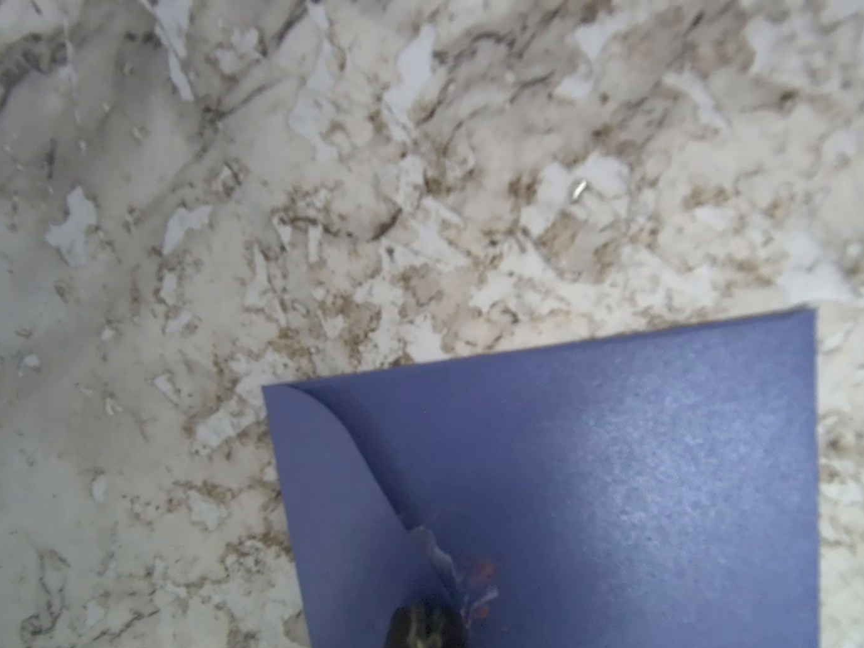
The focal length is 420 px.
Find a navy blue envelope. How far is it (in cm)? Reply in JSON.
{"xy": [580, 491], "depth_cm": 8.4}
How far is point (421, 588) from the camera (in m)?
0.09
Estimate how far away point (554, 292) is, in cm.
8.0
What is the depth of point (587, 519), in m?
0.09
